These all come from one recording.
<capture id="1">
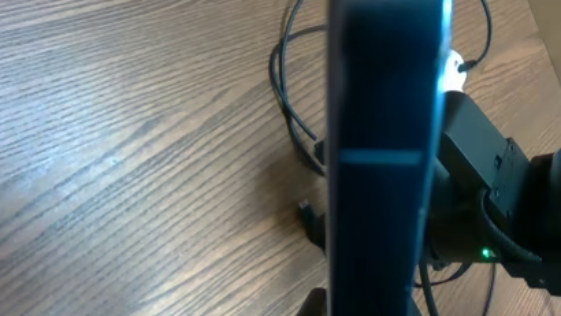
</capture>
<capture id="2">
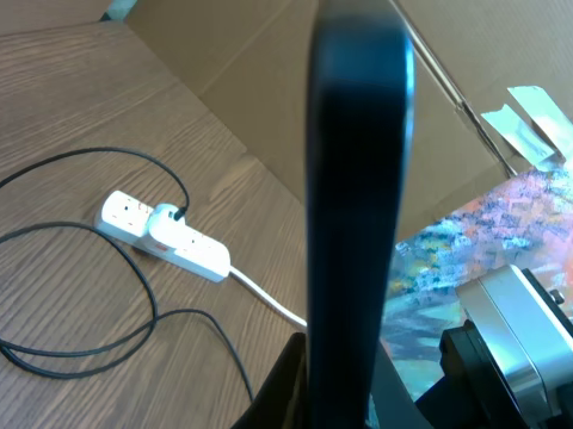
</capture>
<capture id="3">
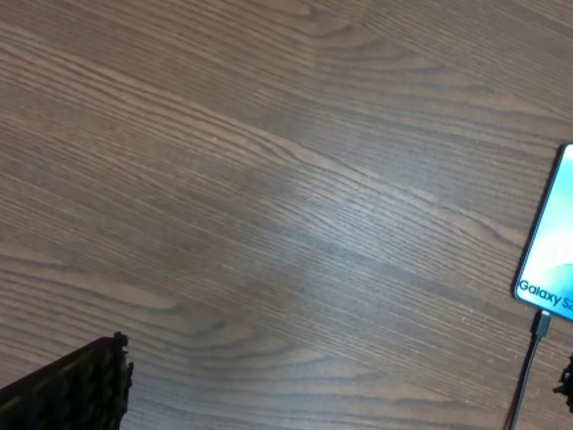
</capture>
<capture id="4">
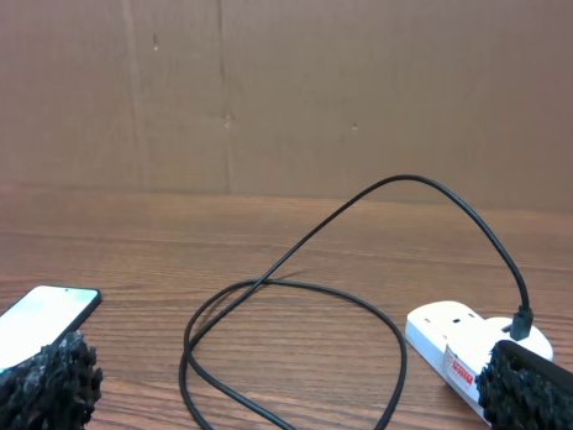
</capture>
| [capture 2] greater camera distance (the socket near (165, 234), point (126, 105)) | point (126, 105) |
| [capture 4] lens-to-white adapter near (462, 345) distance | 280 mm |
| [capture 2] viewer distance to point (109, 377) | 440 mm |
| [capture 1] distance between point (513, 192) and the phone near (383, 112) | 245 mm |
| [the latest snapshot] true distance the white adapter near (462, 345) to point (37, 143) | 693 mm |
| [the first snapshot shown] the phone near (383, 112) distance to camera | 42 mm |
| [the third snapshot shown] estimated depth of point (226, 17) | 384 mm |
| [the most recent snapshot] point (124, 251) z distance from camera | 494 mm |
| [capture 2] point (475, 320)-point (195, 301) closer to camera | point (475, 320) |
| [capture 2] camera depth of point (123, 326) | 484 mm |
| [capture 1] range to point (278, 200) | 428 mm |
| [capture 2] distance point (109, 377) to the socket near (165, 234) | 182 mm |
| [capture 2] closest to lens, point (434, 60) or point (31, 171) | point (31, 171) |
